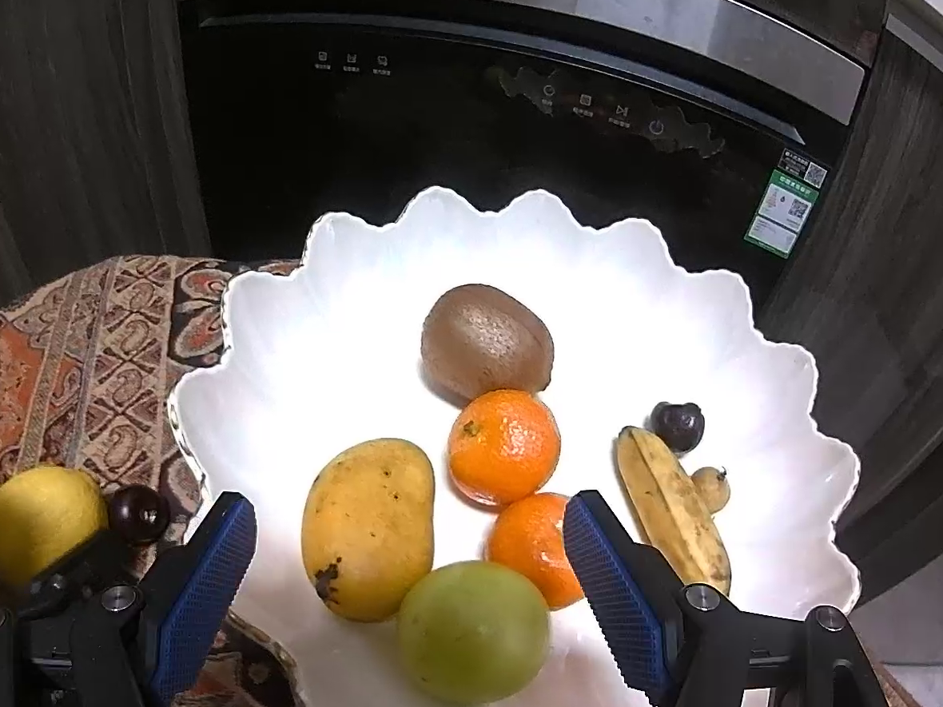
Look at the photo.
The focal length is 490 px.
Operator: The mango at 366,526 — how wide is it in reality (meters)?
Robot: 0.046 meters
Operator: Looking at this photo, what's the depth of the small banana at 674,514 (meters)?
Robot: 0.175 meters
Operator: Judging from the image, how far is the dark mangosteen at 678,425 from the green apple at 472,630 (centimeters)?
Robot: 15.1 centimeters
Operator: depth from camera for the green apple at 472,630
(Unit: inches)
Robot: 4.8 inches
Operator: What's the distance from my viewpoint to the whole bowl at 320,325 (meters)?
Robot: 0.230 meters
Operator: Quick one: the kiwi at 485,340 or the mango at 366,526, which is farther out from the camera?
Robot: the kiwi
